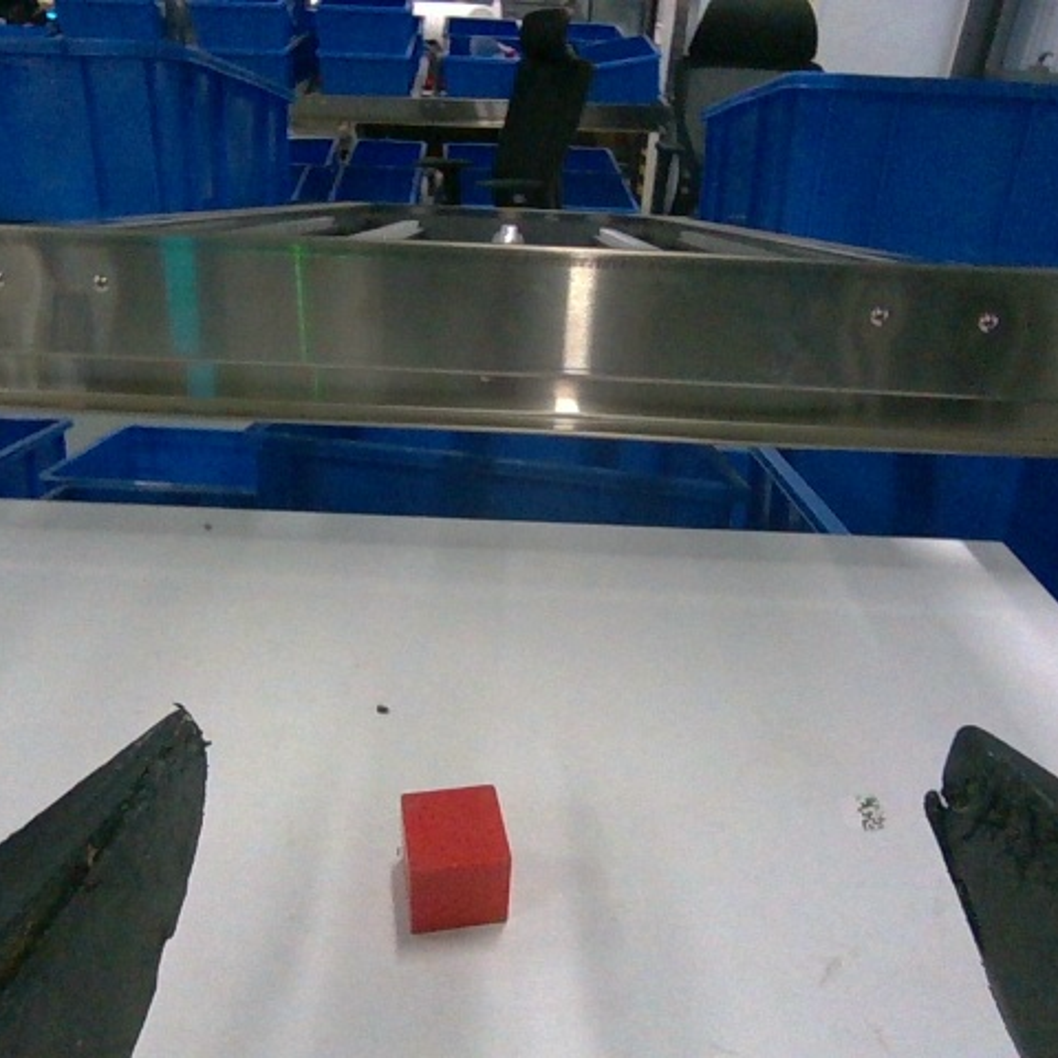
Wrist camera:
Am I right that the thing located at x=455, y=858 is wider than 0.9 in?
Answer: Yes.
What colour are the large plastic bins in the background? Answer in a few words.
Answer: Blue
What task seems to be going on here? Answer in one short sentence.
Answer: A gripper seems to be getting ready to pick up a small cube from a table.
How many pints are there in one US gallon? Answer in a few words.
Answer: 8 pints
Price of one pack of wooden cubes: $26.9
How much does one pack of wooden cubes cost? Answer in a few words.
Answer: $26.9
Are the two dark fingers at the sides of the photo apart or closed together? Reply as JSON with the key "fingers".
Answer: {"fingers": "apart"}
